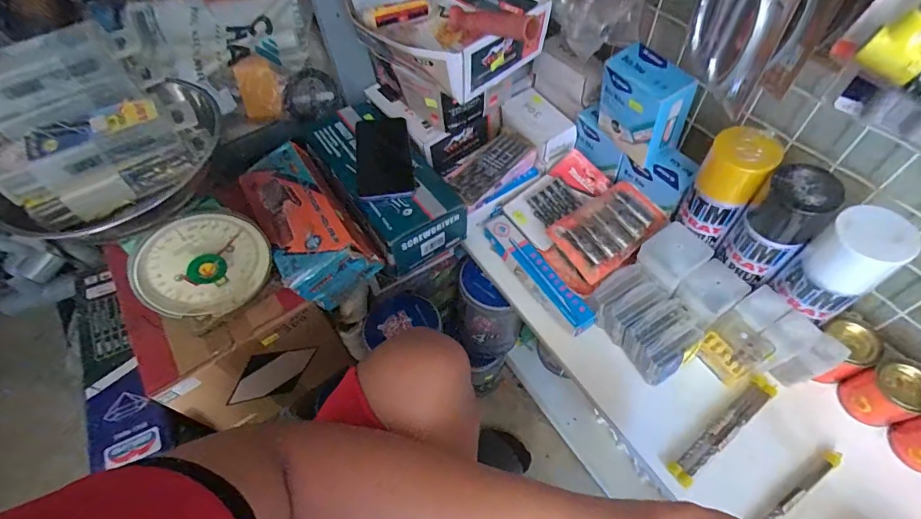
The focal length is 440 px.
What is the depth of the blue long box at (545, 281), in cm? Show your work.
Edges: (486, 220), (587, 328)
Physical size ≈ 20.5 cm
Apparent size = √((587 − 486)² + (328 − 220)²) = 148 px
Distance from the camera = focal length × physical size ÷ apparent size = 440 × 20.5 ÷ 148 = 60.9 cm
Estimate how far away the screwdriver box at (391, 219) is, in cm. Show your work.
Edges: (342, 110), (439, 254)
Physical size ≈ 25.6 cm
Apparent size = √((439 − 342)² + (254 − 110)²) = 174 px
Distance from the camera = focal length × physical size ÷ apparent size = 440 × 25.6 ÷ 174 = 64.7 cm
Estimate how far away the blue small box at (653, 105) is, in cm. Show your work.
Edges: (602, 76), (683, 129)
Physical size ≈ 12.0 cm
Apparent size = √((683 − 602)² + (129 − 76)²) = 97 px
Distance from the camera = focal length × physical size ÷ apparent size = 440 × 12.0 ÷ 97 = 54.4 cm
